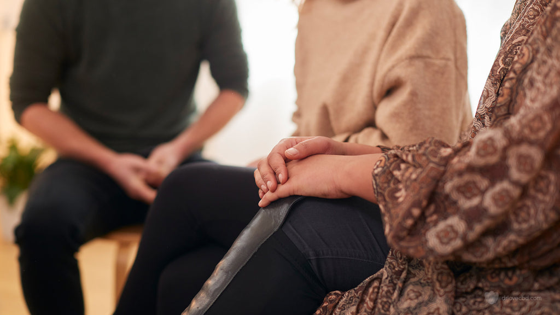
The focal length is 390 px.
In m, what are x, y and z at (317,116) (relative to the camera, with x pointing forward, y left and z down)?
(0.86, -0.08, -0.09)

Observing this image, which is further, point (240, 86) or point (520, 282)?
point (240, 86)

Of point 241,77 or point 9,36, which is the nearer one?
point 241,77

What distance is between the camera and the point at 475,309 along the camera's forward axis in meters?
0.44

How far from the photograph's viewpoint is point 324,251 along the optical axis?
1.68ft

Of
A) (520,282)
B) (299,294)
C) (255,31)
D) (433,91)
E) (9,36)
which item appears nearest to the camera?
(520,282)

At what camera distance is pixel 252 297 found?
0.49 metres

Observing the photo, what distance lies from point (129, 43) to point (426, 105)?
2.83 ft

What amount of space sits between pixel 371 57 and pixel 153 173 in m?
0.67

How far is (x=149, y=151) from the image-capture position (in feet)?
3.82

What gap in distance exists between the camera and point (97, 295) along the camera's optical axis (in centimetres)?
144

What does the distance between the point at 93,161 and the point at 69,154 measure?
7 cm

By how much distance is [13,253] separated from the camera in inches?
63.4

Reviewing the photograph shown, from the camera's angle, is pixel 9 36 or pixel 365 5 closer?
pixel 365 5

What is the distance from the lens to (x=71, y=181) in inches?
38.8

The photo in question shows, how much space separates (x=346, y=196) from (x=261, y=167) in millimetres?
143

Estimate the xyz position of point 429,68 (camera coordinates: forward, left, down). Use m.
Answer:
(0.69, -0.26, -0.16)

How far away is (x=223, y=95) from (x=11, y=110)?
595 millimetres

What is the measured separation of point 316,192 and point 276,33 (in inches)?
24.9

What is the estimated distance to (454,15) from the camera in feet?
2.30

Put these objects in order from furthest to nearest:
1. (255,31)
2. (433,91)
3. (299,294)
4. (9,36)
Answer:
1. (9,36)
2. (255,31)
3. (433,91)
4. (299,294)

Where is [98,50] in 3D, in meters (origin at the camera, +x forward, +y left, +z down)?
(1.13, 0.52, -0.31)

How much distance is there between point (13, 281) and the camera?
1375 millimetres
